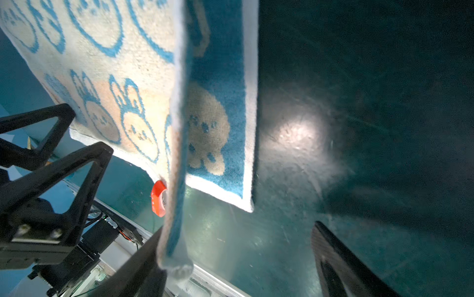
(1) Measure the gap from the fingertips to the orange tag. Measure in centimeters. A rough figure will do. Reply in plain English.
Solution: The straight-line distance between the gripper tips and the orange tag is 9cm.
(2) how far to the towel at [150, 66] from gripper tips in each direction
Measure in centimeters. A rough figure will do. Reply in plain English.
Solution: The displacement from the fingertips to the towel in the end-effector frame is 5cm to the left, 8cm up and 4cm forward.
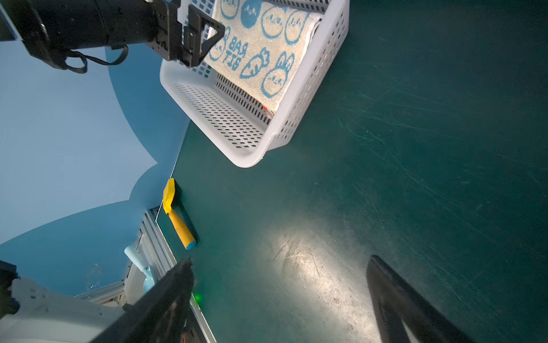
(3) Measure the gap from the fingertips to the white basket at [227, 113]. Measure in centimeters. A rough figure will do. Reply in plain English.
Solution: The straight-line distance between the gripper tips and the white basket is 30cm.
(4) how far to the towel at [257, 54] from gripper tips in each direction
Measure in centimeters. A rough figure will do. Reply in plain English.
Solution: The displacement from the fingertips to the towel in the end-effector frame is 3cm to the left, 9cm up and 30cm forward.
